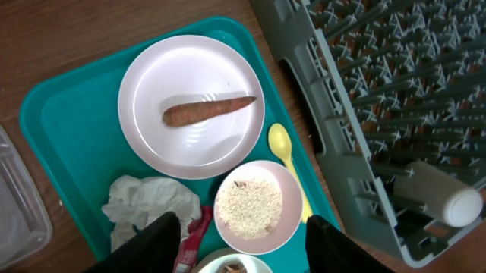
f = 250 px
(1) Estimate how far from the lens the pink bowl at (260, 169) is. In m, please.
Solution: Approximately 0.338 m.
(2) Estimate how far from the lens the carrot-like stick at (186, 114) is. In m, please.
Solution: Approximately 0.303 m.
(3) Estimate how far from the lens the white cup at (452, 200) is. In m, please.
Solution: Approximately 0.314 m.
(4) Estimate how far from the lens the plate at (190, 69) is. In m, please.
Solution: Approximately 0.331 m.
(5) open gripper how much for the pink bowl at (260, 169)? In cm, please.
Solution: Approximately 11.7 cm.
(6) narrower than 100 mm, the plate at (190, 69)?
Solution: No.
